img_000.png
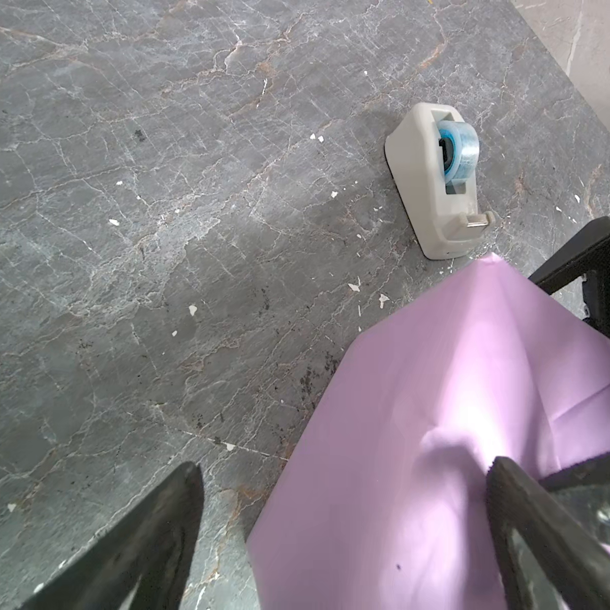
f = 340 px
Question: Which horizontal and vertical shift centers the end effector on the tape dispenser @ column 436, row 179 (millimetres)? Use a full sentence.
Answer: Lining the jaws up with the tape dispenser @ column 436, row 179 requires a translation of 77 millimeters to the right and 39 millimeters up.

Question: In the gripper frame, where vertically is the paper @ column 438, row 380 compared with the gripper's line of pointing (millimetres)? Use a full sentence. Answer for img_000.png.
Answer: For the arm to point straight at the paper @ column 438, row 380, its up/down shift in the gripper's own frame is 17 millimeters up.

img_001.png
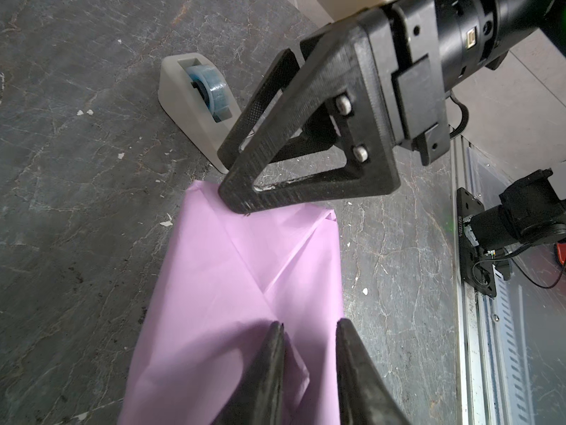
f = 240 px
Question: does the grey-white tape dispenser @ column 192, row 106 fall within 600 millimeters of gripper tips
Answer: yep

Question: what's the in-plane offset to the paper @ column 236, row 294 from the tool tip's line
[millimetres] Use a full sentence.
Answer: The alignment correction needed for the paper @ column 236, row 294 in the end effector's frame is 28 millimeters to the left and 16 millimeters up.

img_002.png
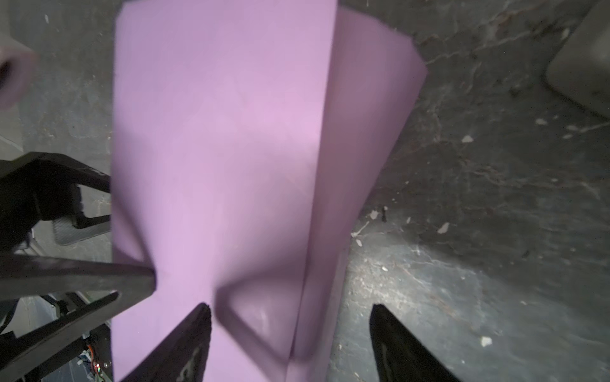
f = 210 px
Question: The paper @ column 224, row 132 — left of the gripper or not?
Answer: yep

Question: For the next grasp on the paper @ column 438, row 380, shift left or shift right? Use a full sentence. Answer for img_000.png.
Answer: The side of the gripper that the paper @ column 438, row 380 is on is the right.

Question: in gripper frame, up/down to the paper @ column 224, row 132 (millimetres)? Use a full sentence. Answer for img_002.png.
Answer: In the gripper frame, the vertical correction needed to align with the paper @ column 224, row 132 is 72 millimeters up.

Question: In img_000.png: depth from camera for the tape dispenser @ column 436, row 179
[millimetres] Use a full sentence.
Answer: Judging by eye, the tape dispenser @ column 436, row 179 is 273 millimeters from the camera.

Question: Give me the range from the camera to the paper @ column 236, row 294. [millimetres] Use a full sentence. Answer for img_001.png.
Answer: The photo places the paper @ column 236, row 294 at a depth of 92 millimeters.

